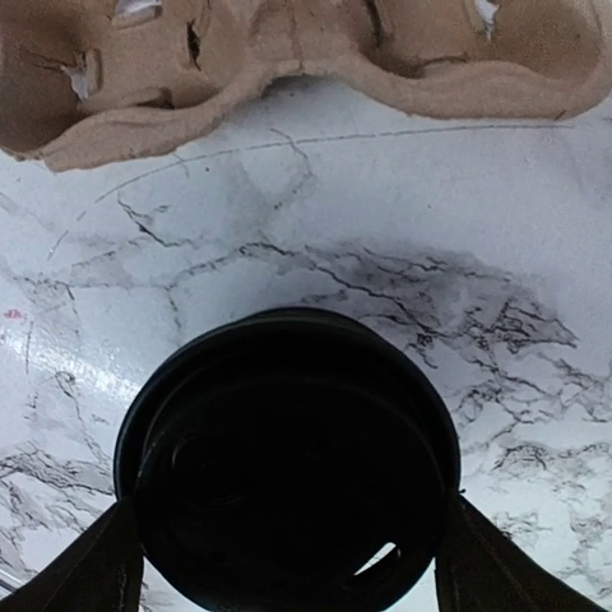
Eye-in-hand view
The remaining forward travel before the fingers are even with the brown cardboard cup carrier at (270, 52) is 6.8 cm.
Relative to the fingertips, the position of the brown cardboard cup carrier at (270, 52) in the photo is higher.
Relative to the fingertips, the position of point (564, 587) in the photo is lower.
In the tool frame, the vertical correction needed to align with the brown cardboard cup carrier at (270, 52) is 10.2 cm up.
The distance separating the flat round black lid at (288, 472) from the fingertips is 1.7 cm.
